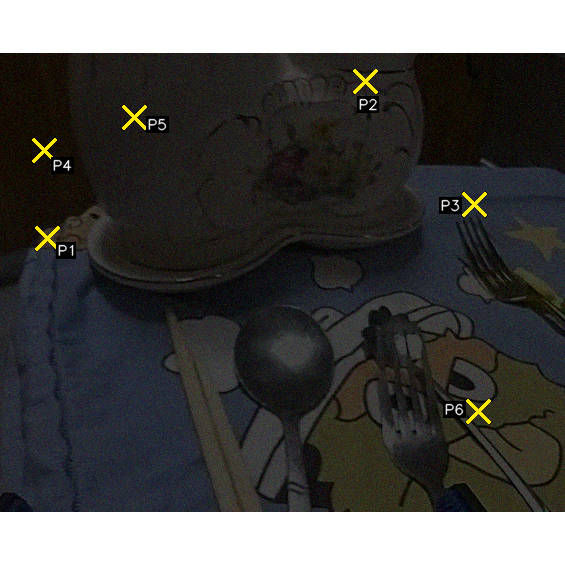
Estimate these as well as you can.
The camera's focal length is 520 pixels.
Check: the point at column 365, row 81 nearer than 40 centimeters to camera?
Yes

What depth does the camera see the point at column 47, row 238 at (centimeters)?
29.1 centimeters

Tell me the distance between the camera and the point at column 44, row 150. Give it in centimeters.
97.9 centimeters

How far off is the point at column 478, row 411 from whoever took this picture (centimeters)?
19.4 centimeters

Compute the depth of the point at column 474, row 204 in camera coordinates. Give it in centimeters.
33.5 centimeters

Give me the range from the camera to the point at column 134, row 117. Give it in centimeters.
18.4 centimeters

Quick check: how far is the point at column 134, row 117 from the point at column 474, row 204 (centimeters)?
23.9 centimeters

